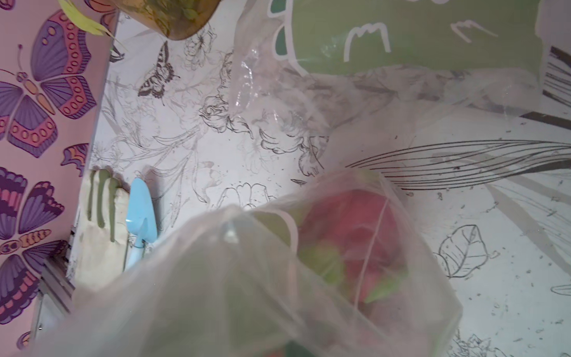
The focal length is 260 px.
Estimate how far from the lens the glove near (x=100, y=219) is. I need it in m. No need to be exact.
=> 0.40 m
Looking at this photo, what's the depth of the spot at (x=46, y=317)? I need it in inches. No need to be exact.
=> 19 in
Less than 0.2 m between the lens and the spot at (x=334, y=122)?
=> no
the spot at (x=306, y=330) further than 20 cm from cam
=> no
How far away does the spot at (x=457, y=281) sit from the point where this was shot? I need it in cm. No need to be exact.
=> 23 cm
